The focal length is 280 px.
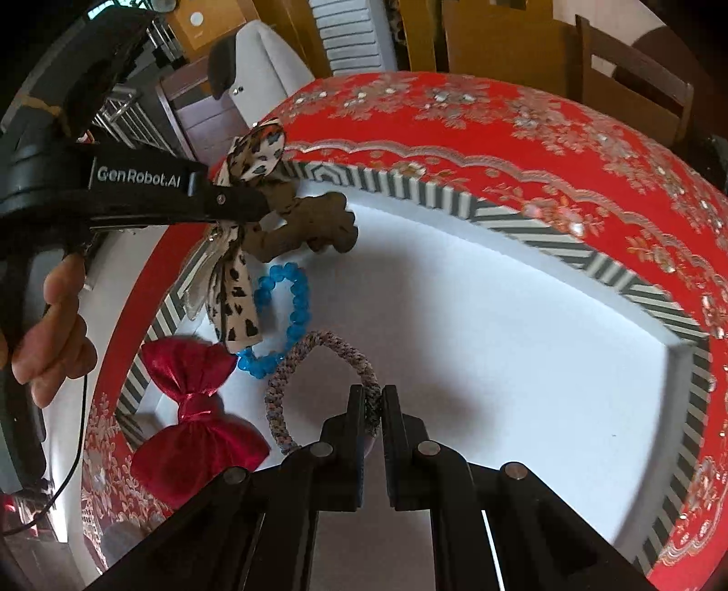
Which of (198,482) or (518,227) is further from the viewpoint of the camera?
(518,227)

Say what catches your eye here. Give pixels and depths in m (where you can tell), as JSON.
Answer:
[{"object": "braided bracelet", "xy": [318, 363]}, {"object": "red bow", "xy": [191, 409], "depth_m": 0.134}, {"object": "blue bead bracelet", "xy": [295, 318]}, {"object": "white tray", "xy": [500, 318], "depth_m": 0.139}]

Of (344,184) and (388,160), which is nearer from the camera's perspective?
(344,184)

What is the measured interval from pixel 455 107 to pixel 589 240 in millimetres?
210

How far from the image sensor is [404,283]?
0.16 meters

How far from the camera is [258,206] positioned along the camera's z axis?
0.456 feet

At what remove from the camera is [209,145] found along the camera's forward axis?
633mm

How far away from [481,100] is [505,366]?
1.031 ft

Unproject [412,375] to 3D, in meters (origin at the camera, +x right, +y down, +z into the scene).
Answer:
(0.023, 0.026, 0.138)

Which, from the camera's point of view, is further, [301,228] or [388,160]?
[388,160]

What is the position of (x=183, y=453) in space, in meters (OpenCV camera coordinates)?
(-0.097, 0.069, 0.113)

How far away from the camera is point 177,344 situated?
15.1 centimetres

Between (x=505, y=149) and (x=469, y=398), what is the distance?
8.53 inches

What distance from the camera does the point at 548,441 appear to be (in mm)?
111

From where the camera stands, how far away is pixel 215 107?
1.717 ft

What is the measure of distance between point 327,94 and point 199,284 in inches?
13.79

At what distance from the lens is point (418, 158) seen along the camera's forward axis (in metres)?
0.20

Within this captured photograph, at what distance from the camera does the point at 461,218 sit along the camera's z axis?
0.490ft
